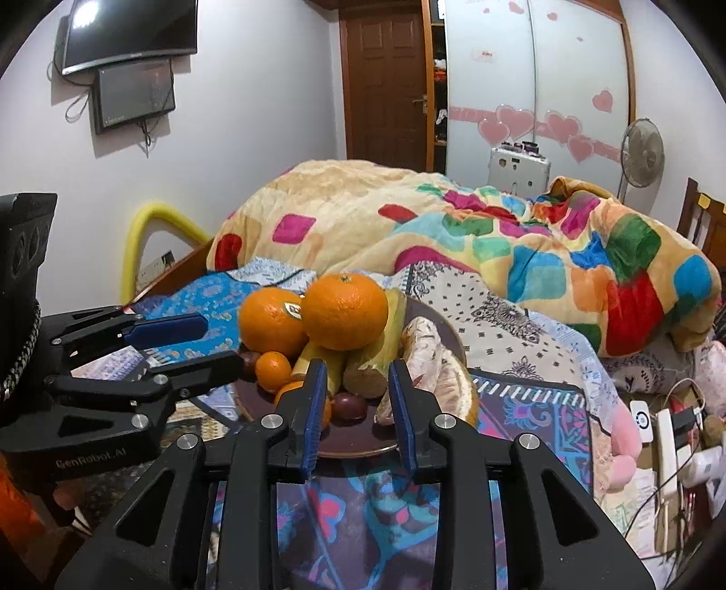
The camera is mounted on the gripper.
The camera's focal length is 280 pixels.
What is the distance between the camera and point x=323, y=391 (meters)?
0.103
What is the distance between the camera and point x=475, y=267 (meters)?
0.446
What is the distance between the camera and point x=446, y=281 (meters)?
0.385
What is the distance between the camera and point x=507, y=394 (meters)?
0.200
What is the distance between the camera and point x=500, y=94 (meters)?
1.286
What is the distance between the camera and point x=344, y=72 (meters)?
2.023
